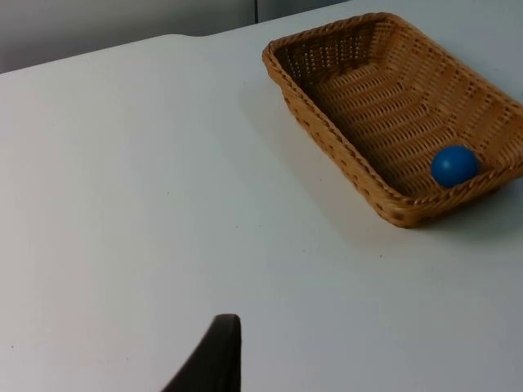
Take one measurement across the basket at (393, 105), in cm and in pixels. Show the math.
Actual size ≈ 18.0 cm
Edges: (334, 162), (454, 57)
Apparent size = √((454 - 334)² + (162 - 57)²) = 159 px
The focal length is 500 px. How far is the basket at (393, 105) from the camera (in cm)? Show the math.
Distance from the camera = focal length × actual size / apparent size = 500 × 18.0 / 159 = 56.6 cm
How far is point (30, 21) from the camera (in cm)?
67.4
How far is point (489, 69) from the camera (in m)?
0.650
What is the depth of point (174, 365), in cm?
39.8
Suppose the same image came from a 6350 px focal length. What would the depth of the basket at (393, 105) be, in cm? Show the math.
Distance from the camera = focal length × actual size / apparent size = 6350 × 18.0 / 159 = 718.9 cm
